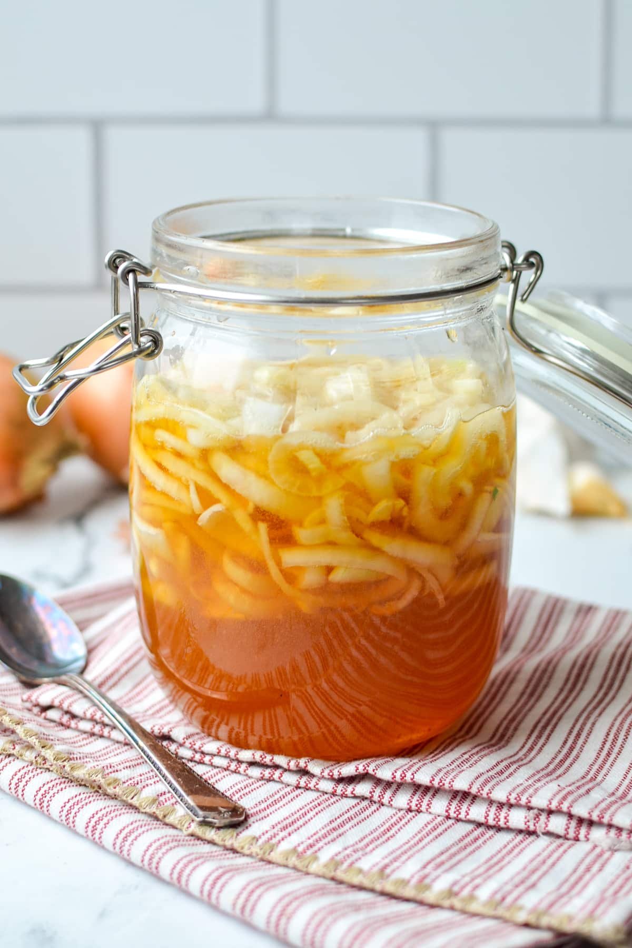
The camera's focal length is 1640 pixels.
Could a parallel gripper set to 30 cm close around the clear glass jar seen at x=323, y=471?
yes

How far does the camera sit from the clear glass jar seen at x=323, y=471?
It's 45 cm away.

